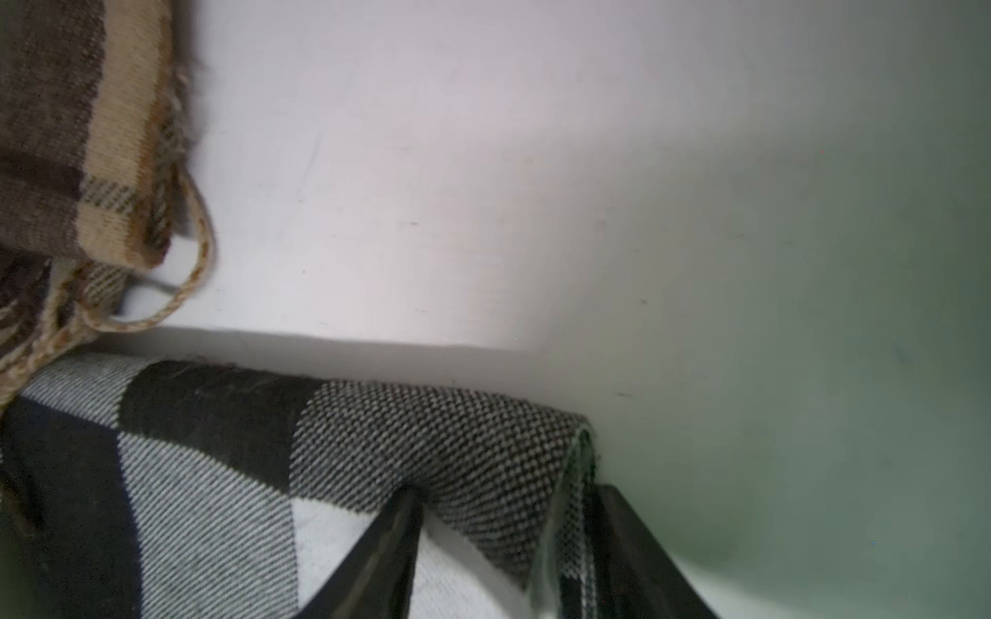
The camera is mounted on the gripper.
**Figure out the distance from the fingertips to the brown plaid fringed scarf at pixel 94,181. Report lengths in centimetres. Number only.**
14.7

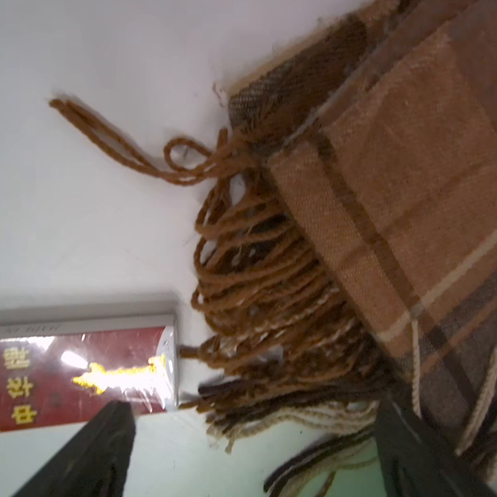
**Figure out the distance from the fingertips to the brown plaid fringed scarf at pixel 447,222. Report lengths in centimetres. Number only.**
14.2

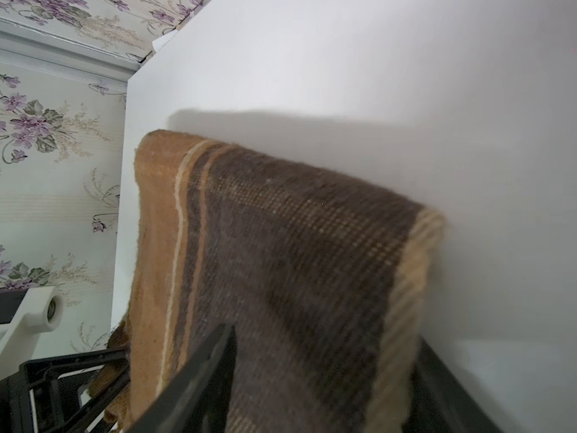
**Figure out the distance from the fingertips to the brown plaid fringed scarf at pixel 279,249. Report lengths in centimetres. Number only.**
3.0

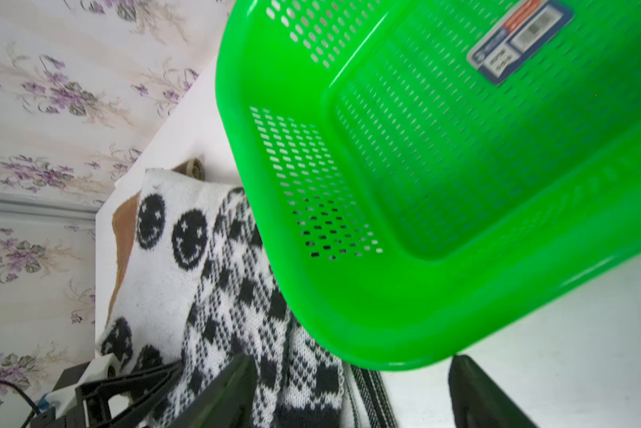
**Figure out the distance from the fingertips to the barcode sticker at pixel 539,15. Report lengths in centimetres. Number only.**
23.2

